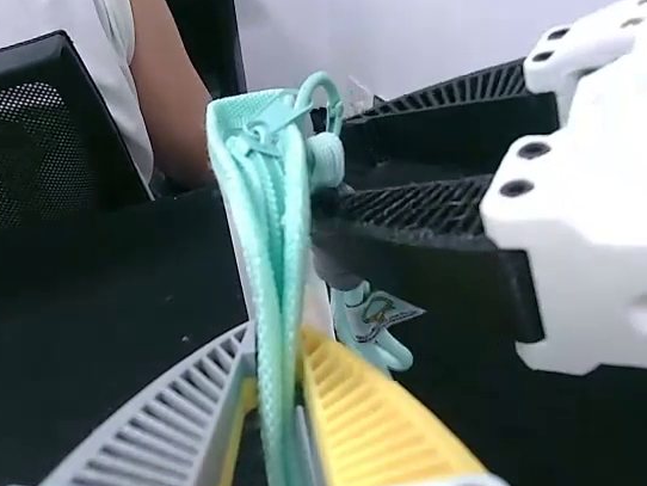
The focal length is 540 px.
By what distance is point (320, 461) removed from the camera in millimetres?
96

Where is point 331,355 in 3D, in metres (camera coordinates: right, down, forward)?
(0.002, 0.026, 0.125)

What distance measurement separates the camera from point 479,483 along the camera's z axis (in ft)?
0.266

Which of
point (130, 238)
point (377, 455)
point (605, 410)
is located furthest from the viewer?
point (130, 238)

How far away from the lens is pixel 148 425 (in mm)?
99

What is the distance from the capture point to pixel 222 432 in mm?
105

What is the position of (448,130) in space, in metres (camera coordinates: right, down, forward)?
(0.040, -0.036, 0.175)

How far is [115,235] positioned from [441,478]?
469 millimetres

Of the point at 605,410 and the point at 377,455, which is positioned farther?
the point at 605,410

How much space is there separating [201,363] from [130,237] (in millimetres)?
406

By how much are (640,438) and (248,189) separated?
0.272 metres

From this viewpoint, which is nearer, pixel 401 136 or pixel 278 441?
pixel 278 441

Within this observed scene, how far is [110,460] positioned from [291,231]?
0.061 metres

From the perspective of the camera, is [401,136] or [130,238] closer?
[401,136]

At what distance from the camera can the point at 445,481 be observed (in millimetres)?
82

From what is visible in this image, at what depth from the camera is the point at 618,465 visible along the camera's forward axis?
283mm

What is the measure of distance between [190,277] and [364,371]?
1.143 feet

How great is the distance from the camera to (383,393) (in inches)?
4.30

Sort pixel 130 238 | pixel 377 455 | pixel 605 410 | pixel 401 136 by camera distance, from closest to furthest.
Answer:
pixel 377 455, pixel 401 136, pixel 605 410, pixel 130 238

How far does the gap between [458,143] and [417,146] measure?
15mm

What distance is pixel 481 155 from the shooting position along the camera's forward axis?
0.574 ft

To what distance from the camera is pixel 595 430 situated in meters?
0.299

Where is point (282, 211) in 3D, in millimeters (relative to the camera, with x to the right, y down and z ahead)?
(-10, -7, 129)
